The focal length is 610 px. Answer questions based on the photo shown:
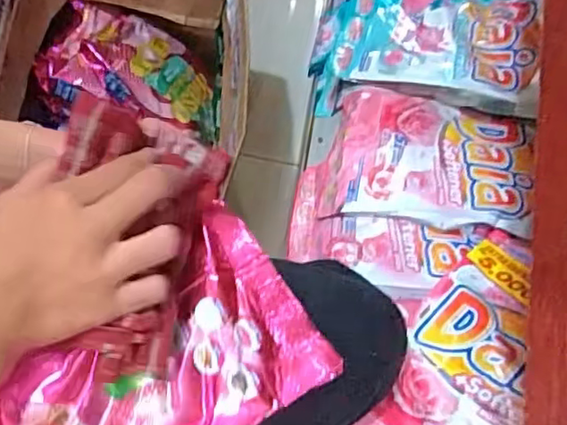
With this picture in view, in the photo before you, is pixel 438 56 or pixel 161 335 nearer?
pixel 161 335

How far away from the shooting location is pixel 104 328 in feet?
1.011

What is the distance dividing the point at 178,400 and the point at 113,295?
79 millimetres

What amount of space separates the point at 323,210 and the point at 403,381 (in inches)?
7.92

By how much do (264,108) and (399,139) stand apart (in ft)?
1.941

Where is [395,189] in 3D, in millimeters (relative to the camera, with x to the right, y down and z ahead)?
(96, -18, 570)

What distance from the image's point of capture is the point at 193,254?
357mm

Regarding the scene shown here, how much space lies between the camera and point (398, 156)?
0.592 m

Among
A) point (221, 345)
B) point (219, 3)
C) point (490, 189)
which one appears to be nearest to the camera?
point (221, 345)

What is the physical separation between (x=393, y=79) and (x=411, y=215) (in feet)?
0.499

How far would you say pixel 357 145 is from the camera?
60.8 cm

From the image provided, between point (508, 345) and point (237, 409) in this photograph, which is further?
point (508, 345)

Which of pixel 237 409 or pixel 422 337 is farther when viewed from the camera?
pixel 422 337

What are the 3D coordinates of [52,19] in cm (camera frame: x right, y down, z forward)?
(-36.6, -30.4, 96.1)

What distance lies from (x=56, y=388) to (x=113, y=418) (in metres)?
0.037

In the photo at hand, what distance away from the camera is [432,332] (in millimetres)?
472

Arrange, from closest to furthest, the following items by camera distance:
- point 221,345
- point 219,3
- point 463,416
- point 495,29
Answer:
1. point 221,345
2. point 463,416
3. point 495,29
4. point 219,3

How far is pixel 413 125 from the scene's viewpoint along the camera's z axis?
62.3cm

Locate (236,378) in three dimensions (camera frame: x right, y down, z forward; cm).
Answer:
(-2.6, 9.3, 33.5)

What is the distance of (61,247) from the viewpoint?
0.288 meters

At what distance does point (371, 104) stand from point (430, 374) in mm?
292

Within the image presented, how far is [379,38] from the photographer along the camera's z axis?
2.169 ft

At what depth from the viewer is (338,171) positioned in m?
0.602
